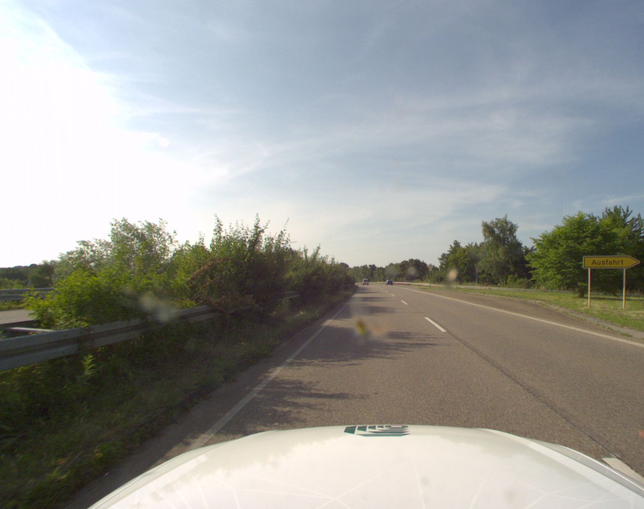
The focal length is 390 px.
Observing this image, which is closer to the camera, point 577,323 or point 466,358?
point 466,358

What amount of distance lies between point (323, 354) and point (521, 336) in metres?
4.97

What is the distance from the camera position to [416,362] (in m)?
6.73

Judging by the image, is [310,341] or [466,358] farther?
[310,341]

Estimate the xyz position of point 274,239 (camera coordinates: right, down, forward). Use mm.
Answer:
(-1333, -416, 11848)

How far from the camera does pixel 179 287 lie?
6839 mm

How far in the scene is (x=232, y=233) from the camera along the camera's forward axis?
439 inches

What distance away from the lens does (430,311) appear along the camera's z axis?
16642 millimetres

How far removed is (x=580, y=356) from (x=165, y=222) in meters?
39.7

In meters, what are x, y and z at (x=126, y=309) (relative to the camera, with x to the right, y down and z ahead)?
(-2.63, 0.76, 5.69)

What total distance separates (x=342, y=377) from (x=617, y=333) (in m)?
7.69

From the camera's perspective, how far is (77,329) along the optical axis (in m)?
4.88

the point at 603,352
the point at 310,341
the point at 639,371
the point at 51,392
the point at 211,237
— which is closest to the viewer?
the point at 51,392

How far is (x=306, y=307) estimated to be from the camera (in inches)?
682

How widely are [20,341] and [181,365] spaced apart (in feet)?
7.91

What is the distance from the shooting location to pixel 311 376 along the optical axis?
241 inches

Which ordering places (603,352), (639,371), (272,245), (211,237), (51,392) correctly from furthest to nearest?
(272,245)
(211,237)
(603,352)
(639,371)
(51,392)

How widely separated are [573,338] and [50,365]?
9659 millimetres

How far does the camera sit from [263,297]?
11229mm

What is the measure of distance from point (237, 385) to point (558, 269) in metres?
25.8

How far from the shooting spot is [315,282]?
19175 millimetres

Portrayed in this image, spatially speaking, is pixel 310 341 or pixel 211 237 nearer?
pixel 310 341

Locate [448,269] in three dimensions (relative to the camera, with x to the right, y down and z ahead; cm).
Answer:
(2284, 267, 6776)
